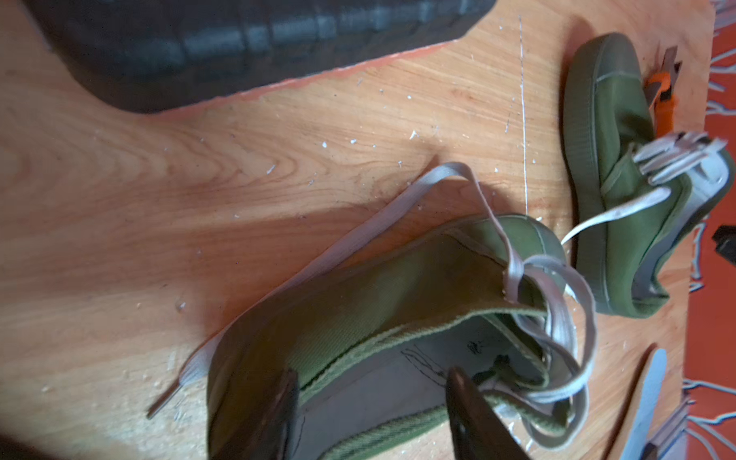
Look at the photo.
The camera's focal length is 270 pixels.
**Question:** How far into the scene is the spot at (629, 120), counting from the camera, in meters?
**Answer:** 0.255 m.

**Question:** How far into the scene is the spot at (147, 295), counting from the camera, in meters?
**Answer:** 0.123 m.

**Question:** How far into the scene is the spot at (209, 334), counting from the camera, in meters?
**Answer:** 0.137 m.

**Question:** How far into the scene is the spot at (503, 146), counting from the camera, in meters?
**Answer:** 0.233 m.

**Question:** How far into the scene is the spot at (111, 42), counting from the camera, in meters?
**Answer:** 0.071 m.

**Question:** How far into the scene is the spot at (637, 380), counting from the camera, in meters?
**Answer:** 0.419 m.

